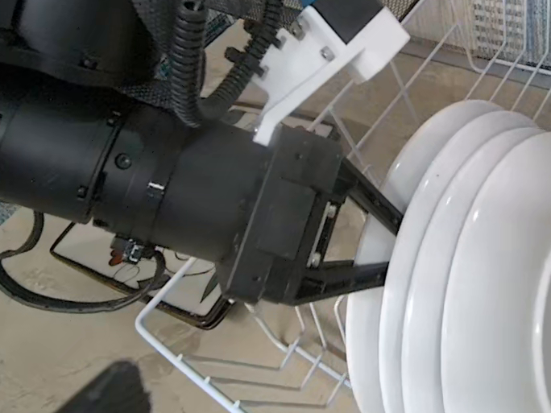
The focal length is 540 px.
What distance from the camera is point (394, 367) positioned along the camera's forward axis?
270 mm

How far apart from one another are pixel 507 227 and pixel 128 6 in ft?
0.596

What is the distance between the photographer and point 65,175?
230 mm

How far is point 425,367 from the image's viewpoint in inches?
10.06

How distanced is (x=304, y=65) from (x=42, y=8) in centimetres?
10.9

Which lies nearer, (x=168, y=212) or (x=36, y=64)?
(x=36, y=64)

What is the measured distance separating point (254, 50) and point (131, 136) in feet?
0.195

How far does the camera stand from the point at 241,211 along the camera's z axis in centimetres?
23.8

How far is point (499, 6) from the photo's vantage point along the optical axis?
0.537 meters

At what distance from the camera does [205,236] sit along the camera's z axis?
24.2 cm

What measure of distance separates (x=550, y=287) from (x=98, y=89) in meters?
0.214

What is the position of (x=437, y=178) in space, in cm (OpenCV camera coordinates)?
(8.0, -1.2, 26.1)

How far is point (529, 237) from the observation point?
0.806ft

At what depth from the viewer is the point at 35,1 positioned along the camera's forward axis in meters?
0.200

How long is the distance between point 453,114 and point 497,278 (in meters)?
0.090

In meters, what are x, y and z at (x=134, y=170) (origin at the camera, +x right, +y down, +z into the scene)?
(-0.051, -0.015, 0.232)

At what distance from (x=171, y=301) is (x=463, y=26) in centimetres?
40.7

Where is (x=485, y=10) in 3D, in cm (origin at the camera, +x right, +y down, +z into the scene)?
(23.3, -20.4, 55.4)

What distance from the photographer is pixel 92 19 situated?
201 millimetres
